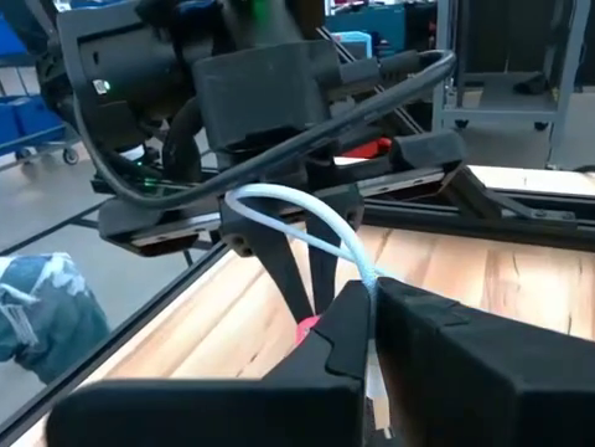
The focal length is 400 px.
Question: Estimate how far from the lens the spot at (233, 30) is. Answer in millimetres.
Answer: around 207 mm

Question: What distance separates the spot at (51, 265) from the camera (millimetres)?
Answer: around 722 mm

Question: what depth is the spot at (466, 220) at
Answer in millimetres.
Answer: around 355 mm

Question: Measure the spot at (233, 30) to the spot at (466, 220), straight line. Answer in millimetres.
Answer: around 255 mm

